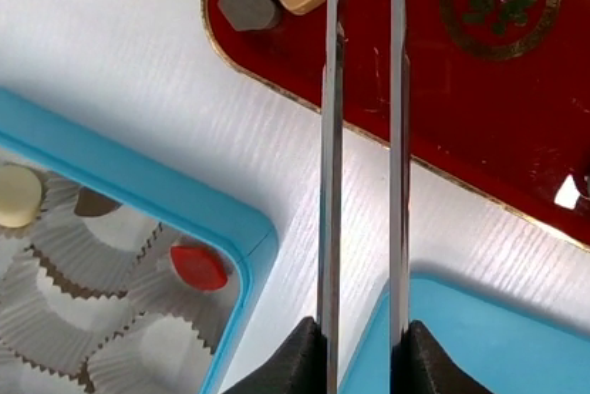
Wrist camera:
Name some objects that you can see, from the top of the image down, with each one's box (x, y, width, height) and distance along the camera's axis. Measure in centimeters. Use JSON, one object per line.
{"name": "paper candy cup", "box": [31, 175, 128, 121], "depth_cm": 29.5}
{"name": "brown oval chocolate", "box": [74, 186, 47, 32], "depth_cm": 28.3}
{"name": "paper candy cup", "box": [128, 229, 112, 122], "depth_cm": 29.3}
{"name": "red chocolate candy", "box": [171, 245, 56, 47], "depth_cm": 29.2}

